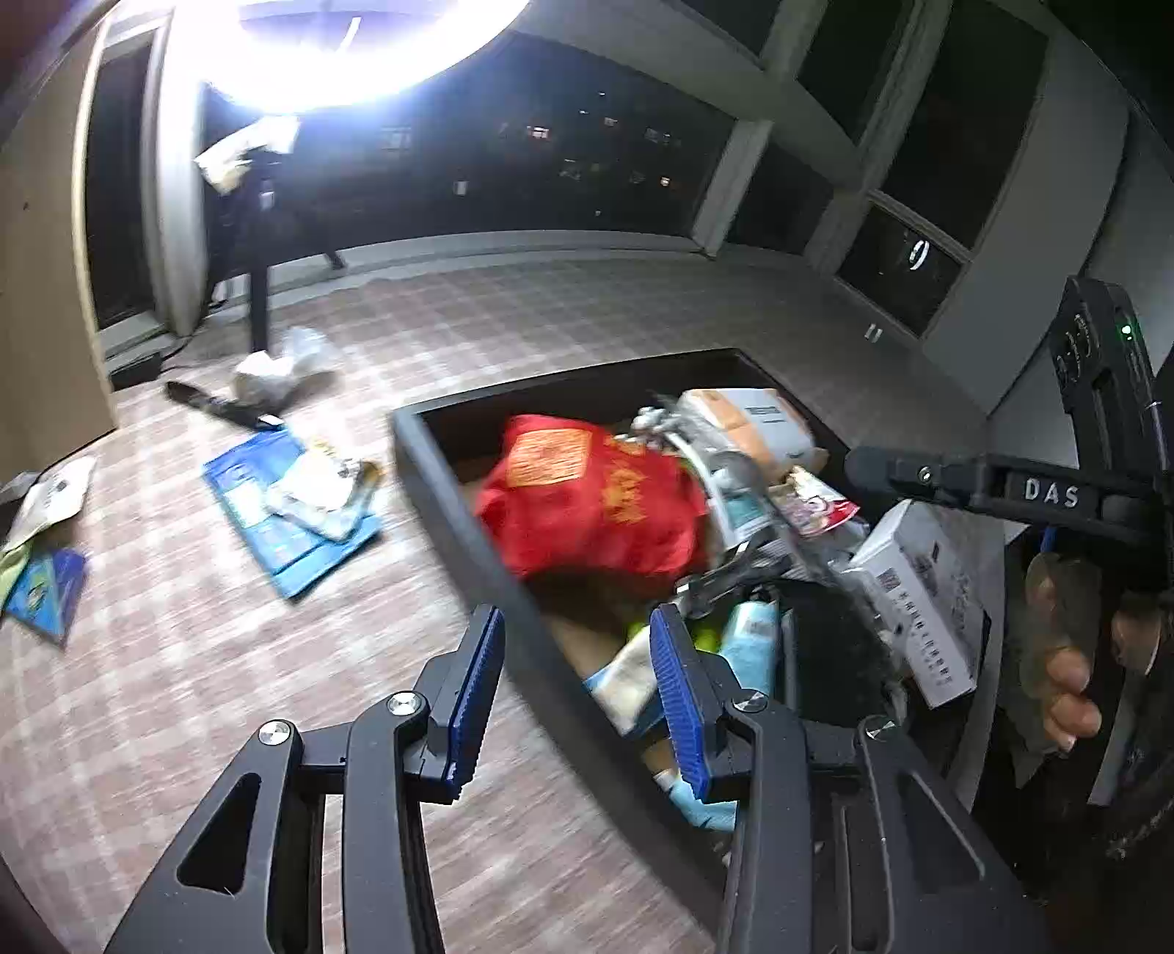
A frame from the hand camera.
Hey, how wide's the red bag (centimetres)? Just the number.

11

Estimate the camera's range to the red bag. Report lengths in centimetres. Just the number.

21

